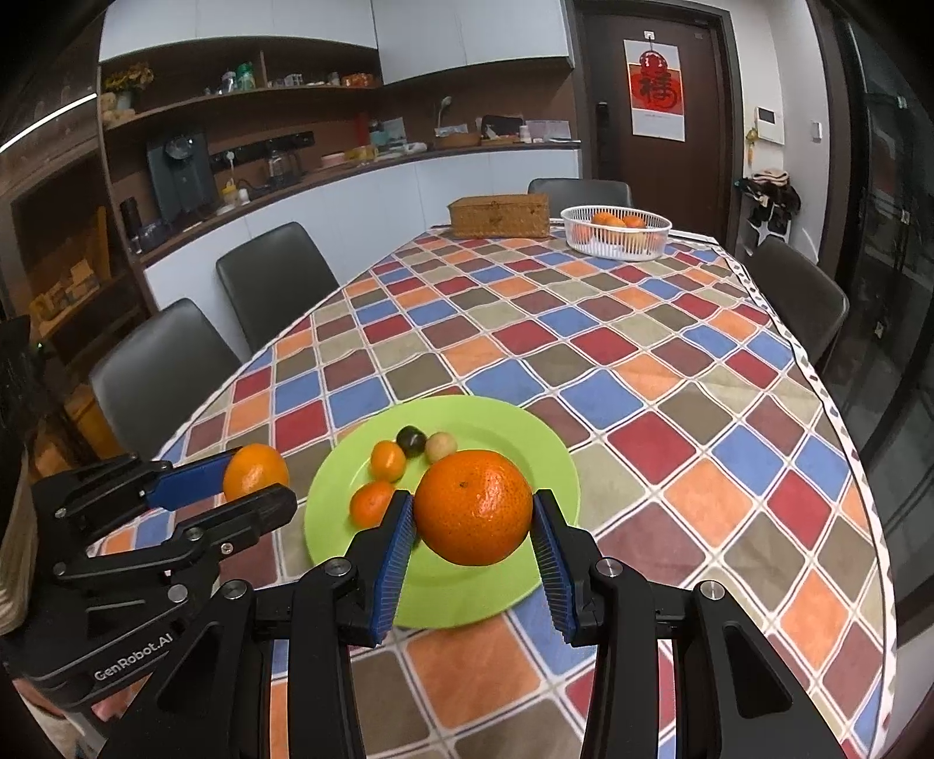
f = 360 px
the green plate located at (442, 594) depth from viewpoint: 21.2cm.
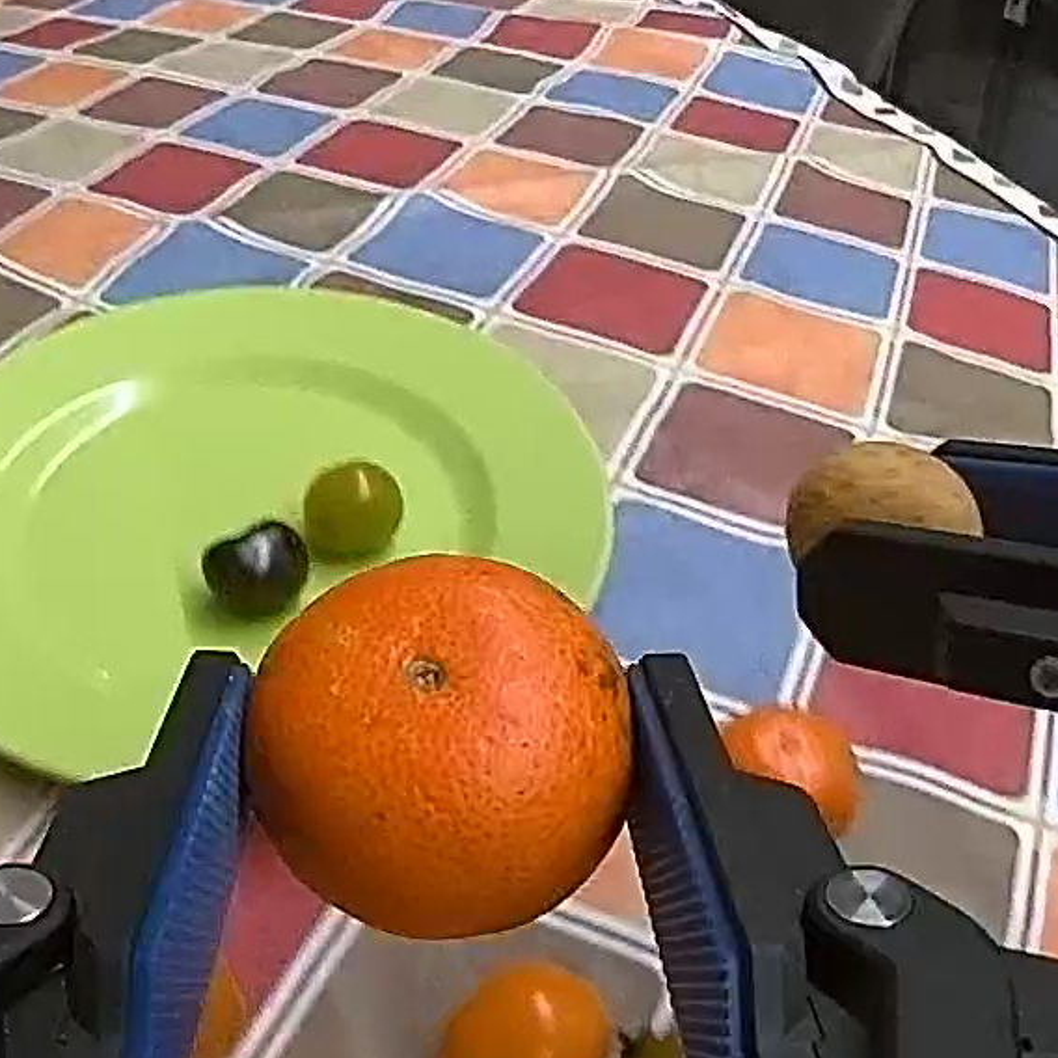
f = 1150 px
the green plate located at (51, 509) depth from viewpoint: 34.3cm.
